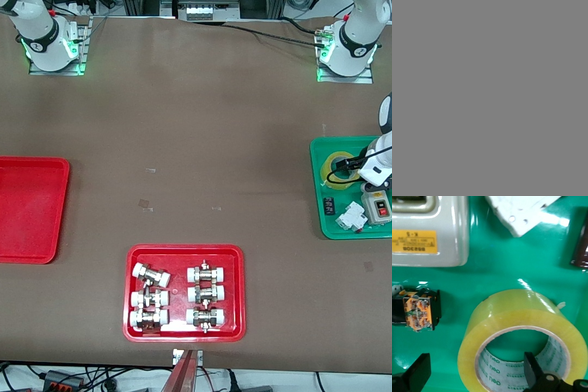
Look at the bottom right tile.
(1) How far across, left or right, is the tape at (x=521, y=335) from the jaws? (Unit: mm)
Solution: right 49 millimeters
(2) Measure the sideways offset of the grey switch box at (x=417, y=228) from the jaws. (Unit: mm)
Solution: left 33 millimeters
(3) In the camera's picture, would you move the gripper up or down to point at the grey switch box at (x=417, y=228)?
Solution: up
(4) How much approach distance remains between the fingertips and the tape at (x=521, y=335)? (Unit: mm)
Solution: 17 millimeters
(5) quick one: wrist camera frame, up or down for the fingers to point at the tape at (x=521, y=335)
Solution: up
